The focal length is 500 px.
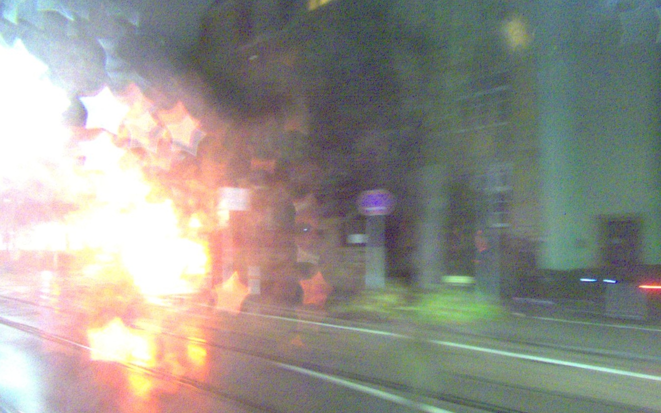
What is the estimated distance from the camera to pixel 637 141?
2206cm

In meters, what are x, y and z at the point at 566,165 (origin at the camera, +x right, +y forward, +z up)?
(10.15, 21.57, 1.69)

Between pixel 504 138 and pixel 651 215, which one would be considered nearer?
pixel 504 138

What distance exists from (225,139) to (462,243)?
73.2ft

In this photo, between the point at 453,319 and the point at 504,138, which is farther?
the point at 504,138

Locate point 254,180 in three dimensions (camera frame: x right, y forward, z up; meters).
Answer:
(-4.17, 27.61, 1.37)

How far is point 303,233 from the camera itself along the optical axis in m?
22.5

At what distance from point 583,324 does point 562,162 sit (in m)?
13.1

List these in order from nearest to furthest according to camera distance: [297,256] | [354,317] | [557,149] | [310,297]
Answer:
1. [354,317]
2. [310,297]
3. [297,256]
4. [557,149]

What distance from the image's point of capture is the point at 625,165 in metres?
22.3

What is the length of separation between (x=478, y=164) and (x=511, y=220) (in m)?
2.70

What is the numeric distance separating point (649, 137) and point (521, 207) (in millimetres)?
7406

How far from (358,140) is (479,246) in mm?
5979

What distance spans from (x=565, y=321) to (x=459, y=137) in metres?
12.5

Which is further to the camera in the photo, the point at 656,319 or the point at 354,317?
the point at 354,317

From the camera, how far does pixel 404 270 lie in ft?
66.9

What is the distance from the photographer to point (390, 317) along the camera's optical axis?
10672 mm

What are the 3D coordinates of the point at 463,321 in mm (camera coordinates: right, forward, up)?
(2606, 9687, -2207)

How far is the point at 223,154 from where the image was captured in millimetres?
33290

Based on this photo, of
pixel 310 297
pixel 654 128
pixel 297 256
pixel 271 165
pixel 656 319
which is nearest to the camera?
pixel 656 319

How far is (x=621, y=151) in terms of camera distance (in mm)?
22460

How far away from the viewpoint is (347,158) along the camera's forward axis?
15.7 meters

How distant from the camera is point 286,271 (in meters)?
19.5
